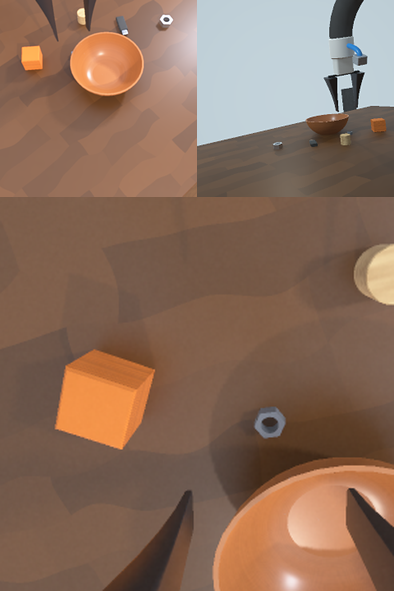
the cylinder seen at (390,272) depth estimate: 0.163 m
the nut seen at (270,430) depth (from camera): 0.225 m
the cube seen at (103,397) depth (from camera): 0.199 m
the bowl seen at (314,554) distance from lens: 0.253 m
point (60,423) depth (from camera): 0.209 m
